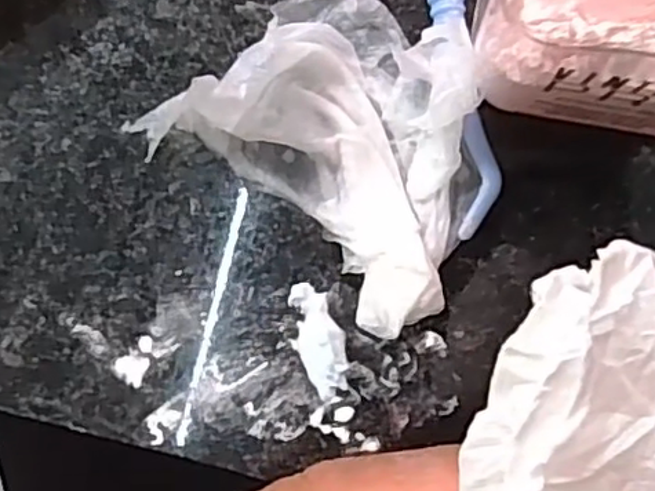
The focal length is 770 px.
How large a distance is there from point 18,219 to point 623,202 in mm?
103

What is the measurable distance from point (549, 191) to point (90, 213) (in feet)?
0.26

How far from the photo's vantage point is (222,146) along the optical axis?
5.18 inches

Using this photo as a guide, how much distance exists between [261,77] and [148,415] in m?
0.06

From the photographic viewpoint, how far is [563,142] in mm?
127

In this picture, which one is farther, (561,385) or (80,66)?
(80,66)

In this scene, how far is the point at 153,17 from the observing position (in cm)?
13.3

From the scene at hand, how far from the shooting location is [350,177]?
0.13 meters

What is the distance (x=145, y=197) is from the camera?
0.13m

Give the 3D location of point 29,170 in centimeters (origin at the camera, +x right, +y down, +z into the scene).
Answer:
(-5.2, -1.3, 13.5)

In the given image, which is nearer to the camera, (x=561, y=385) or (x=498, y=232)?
(x=561, y=385)

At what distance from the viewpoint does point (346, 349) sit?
130 mm

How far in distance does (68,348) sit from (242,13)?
65 mm

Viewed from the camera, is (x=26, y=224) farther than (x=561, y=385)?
Yes

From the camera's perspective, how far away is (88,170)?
13.4cm

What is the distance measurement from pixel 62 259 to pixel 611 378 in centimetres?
9.2

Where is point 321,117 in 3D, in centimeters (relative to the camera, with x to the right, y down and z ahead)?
(-0.1, -2.1, 12.7)

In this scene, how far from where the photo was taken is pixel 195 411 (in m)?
0.13

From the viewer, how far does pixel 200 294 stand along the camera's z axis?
13.3cm

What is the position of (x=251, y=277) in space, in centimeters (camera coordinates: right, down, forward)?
(-1.3, 0.5, 13.1)

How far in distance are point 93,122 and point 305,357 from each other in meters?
0.06
